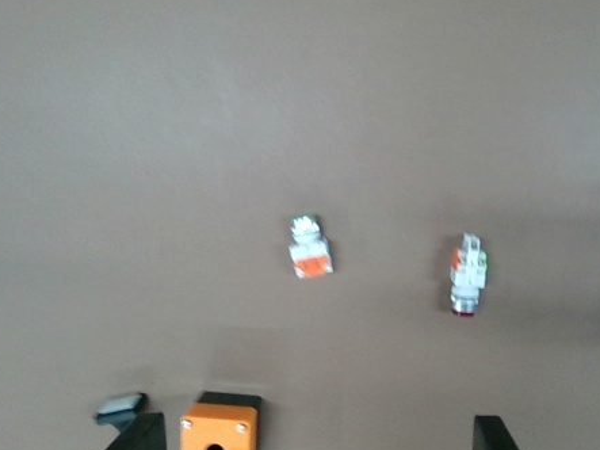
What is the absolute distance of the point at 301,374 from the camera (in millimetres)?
595

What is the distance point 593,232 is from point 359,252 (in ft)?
0.83

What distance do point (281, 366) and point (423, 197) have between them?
0.25 m

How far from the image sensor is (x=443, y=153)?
546mm

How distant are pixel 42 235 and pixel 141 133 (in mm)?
163

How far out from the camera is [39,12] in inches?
23.00

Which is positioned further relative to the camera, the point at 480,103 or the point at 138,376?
the point at 138,376

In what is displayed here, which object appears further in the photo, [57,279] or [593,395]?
[57,279]

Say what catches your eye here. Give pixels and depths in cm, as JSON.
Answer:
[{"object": "red button", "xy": [467, 275], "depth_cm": 51.9}]

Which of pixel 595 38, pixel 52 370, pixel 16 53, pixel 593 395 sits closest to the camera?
pixel 595 38

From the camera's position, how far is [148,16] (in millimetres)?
570

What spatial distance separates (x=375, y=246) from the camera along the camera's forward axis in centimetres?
56.7

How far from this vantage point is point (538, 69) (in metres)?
0.52

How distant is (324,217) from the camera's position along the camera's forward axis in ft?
1.87

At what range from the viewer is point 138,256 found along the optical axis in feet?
1.98

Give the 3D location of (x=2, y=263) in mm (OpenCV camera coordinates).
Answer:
(-334, 44, 623)

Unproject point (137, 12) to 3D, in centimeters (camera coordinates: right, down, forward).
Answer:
(-16.7, -22.0, 57.1)

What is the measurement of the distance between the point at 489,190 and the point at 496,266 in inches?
3.27
